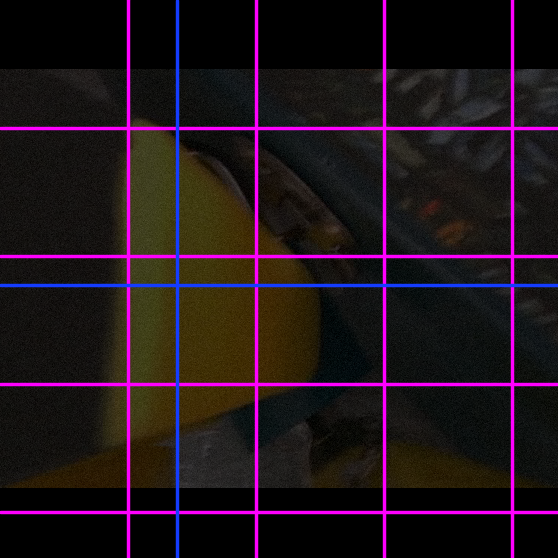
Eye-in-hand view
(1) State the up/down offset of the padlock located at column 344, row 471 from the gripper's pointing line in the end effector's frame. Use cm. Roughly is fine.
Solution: 3 cm down
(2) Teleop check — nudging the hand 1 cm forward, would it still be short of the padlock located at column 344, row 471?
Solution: Yes
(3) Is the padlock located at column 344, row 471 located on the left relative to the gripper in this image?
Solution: No
